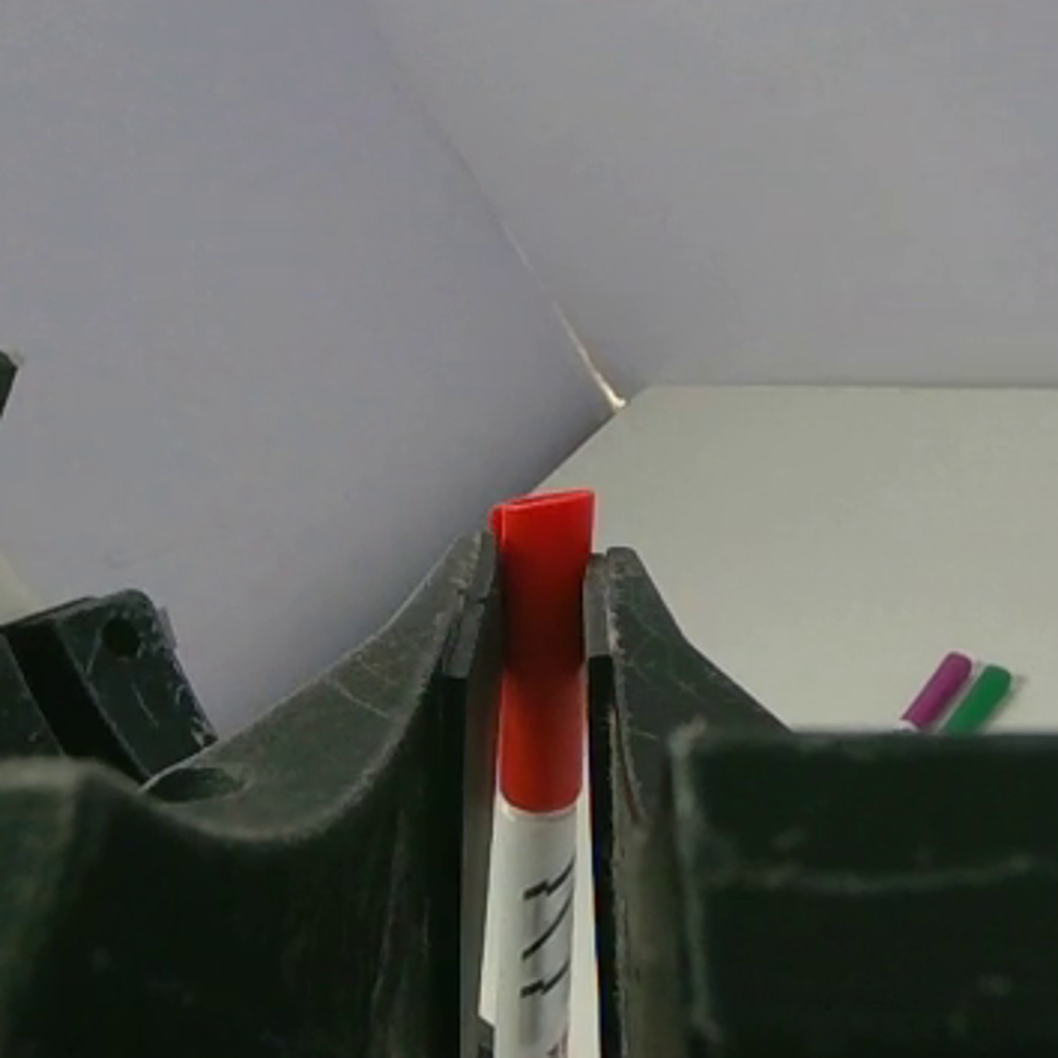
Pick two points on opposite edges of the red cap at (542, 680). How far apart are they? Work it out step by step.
Physical size ≈ 4.1 cm
Endpoints: (542, 494), (542, 811)
Apparent size = 811 - 494 = 317 px
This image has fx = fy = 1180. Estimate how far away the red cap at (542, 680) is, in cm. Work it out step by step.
Distance from the camera = focal length * physical size / apparent size = 1180 * 4.1 / 317 = 15.3 cm
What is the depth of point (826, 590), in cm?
61.6
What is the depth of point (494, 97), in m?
0.843
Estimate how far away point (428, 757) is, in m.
0.086
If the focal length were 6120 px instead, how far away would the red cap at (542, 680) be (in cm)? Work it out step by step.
Distance from the camera = focal length * physical size / apparent size = 6120 * 4.1 / 317 = 79.2 cm
